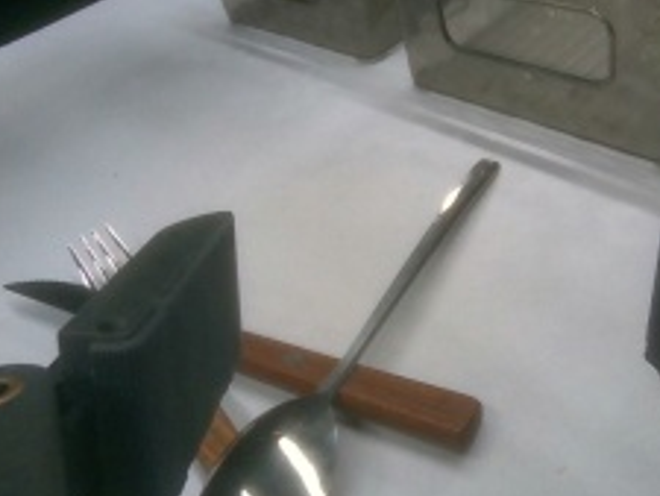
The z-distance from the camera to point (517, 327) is 20.9 centimeters.
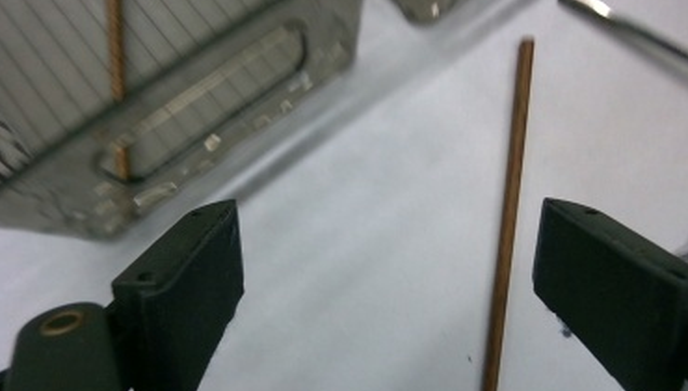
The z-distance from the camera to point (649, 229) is 18.9 centimeters.
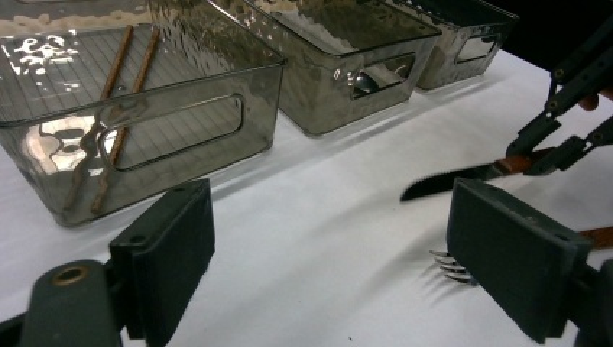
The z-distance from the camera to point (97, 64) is 29.6 centimeters.
